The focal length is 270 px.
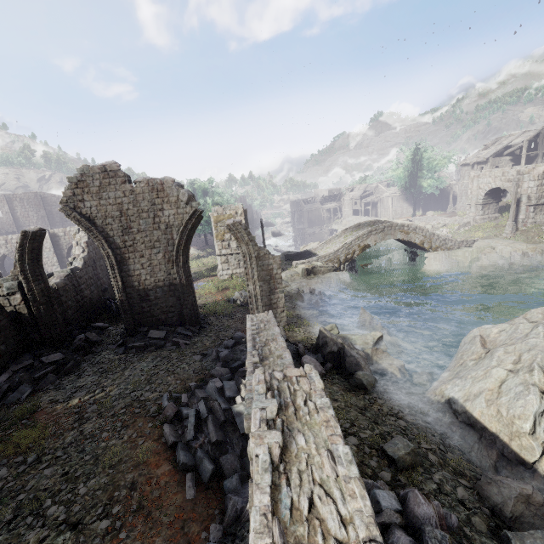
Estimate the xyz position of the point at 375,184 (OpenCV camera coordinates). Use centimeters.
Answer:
(2670, -2274, 7031)

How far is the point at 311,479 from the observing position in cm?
219

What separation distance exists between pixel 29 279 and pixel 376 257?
3263 centimetres

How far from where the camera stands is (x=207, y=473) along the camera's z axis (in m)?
5.49

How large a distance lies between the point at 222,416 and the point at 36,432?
4.92 m

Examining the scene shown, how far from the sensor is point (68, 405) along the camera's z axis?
8281 mm

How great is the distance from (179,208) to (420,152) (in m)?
50.9

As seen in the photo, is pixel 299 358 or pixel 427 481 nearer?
pixel 427 481

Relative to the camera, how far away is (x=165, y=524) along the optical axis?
184 inches

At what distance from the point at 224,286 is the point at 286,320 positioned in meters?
8.18

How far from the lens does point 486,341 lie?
1040cm

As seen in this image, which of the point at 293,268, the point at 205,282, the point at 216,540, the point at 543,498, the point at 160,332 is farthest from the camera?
the point at 293,268

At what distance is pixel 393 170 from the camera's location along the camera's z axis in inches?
2060

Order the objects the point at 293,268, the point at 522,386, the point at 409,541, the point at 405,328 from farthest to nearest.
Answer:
the point at 293,268 > the point at 405,328 > the point at 522,386 > the point at 409,541

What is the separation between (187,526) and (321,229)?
7603 centimetres

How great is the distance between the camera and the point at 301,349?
415 inches

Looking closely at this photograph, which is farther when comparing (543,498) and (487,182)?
(487,182)

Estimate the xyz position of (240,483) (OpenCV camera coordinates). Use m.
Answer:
(-0.60, 4.08, 5.25)

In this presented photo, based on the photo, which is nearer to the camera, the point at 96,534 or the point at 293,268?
the point at 96,534

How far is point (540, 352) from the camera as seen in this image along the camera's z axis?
7410mm

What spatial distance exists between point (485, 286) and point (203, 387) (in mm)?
22822

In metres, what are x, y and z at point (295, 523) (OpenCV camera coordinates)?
(0.16, 1.73, 1.88)

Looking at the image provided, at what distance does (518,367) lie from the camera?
24.6 feet
